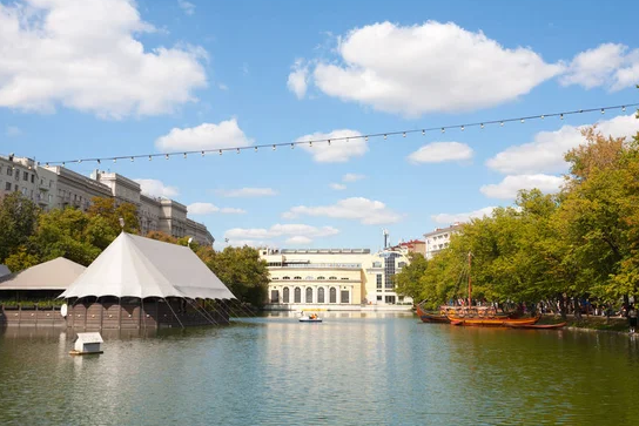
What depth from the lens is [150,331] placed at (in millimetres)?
59424

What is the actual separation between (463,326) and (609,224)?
27.9 metres

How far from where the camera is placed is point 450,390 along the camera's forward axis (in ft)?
86.5

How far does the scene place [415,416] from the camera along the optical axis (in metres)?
21.3

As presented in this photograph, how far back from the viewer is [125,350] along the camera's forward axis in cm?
4075

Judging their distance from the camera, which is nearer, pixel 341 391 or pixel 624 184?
pixel 341 391

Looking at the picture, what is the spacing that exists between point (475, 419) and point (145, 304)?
47.5 m

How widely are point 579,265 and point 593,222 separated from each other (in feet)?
18.8

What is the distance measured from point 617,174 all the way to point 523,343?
1659cm

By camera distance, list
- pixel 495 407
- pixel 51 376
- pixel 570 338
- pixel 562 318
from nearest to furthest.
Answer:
pixel 495 407, pixel 51 376, pixel 570 338, pixel 562 318

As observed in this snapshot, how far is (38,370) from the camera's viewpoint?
1198 inches

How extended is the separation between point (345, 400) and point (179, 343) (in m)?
25.5

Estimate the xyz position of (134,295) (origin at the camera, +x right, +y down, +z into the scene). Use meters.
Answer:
(-16.83, 7.48, 60.73)

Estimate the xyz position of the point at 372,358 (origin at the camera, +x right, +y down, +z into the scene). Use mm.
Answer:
(3076, 8392, 38628)

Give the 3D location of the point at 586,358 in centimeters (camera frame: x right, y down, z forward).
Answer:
(1496, 815, 3764)

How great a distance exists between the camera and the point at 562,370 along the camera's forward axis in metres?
32.3

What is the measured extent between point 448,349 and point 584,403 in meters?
22.2

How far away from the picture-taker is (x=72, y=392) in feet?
80.3

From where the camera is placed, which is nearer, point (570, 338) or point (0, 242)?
point (570, 338)

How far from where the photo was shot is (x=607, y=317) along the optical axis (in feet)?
225

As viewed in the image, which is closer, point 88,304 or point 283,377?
point 283,377

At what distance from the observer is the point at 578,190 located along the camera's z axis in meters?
59.0

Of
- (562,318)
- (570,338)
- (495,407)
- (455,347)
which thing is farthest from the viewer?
(562,318)
